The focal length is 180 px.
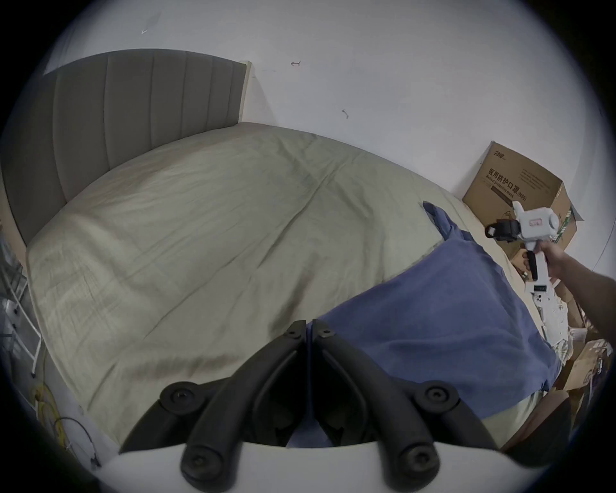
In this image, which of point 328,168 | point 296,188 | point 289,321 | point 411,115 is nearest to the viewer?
point 289,321

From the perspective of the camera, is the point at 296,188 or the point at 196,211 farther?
the point at 296,188

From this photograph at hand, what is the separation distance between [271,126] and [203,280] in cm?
100.3

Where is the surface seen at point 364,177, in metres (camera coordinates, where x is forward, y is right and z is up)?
(0.493, 0.164, 0.205)

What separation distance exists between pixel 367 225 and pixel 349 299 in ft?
0.516

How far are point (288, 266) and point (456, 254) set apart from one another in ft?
1.258

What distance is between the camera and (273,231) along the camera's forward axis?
0.229 metres

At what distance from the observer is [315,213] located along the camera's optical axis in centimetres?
28.2

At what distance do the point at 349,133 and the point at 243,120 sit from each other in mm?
627

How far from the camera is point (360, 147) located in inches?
35.70

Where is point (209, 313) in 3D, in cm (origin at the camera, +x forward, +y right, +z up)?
(13.6, -8.4, -5.7)

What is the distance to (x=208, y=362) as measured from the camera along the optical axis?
4.19 inches

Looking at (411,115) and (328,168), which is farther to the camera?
(411,115)

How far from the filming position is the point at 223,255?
7.21 inches

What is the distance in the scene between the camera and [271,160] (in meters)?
0.420

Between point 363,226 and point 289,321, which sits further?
point 363,226

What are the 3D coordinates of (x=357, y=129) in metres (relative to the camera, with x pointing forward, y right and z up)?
(0.845, 0.270, 0.644)

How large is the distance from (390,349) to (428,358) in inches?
2.36

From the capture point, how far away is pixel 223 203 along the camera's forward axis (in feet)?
0.816

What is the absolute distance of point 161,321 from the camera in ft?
0.375

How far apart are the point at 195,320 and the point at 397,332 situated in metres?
0.208

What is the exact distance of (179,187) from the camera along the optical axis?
0.839ft

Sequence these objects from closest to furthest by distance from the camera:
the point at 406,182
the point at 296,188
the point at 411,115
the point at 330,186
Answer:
the point at 296,188 < the point at 330,186 < the point at 406,182 < the point at 411,115
